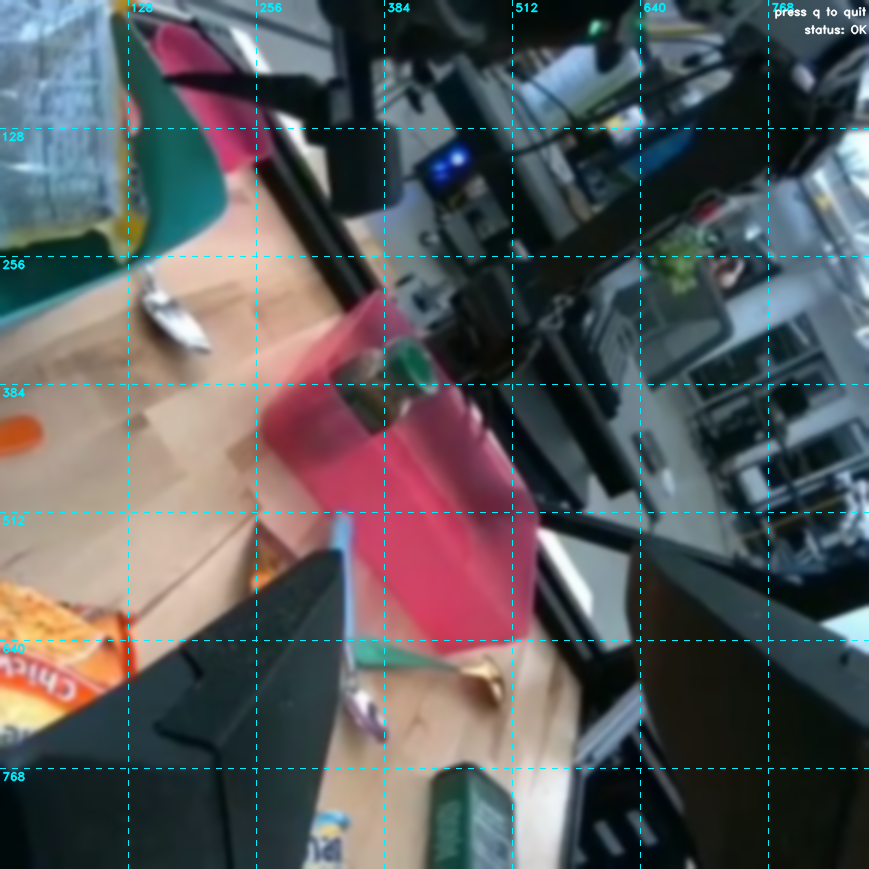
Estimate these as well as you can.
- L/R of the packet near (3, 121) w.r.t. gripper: Left.
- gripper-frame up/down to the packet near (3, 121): 7.1 cm up.
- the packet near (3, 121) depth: 33.8 cm.
